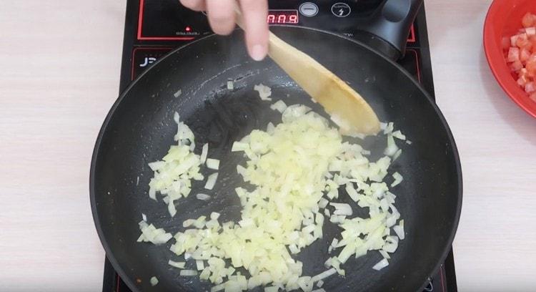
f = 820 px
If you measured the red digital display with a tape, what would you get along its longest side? 2.4 cm
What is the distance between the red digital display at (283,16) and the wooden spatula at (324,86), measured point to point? 9.0 cm
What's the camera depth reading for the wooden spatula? 61.8 cm
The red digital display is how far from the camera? 67.6 cm
